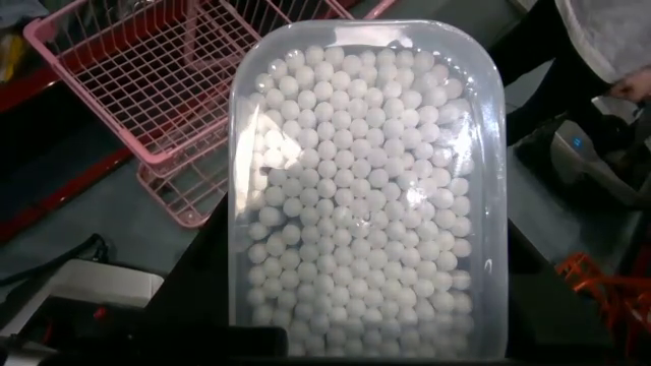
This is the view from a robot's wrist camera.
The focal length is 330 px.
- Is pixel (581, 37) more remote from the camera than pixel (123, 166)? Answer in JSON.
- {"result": false}
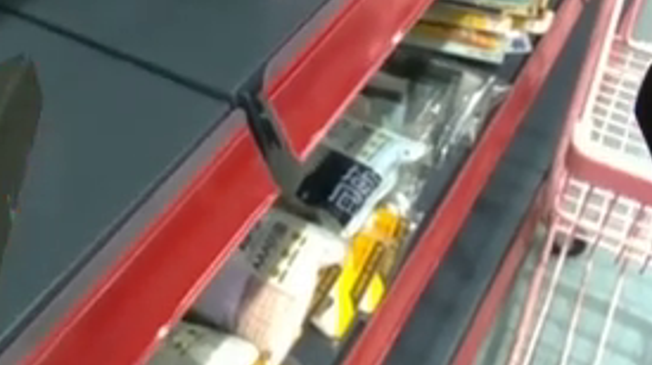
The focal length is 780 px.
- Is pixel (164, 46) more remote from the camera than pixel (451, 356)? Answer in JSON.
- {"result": false}
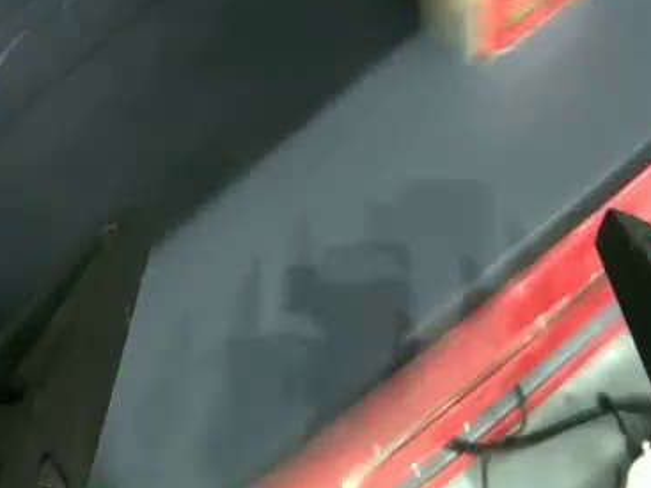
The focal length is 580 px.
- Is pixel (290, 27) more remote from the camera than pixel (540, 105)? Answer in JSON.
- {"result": true}
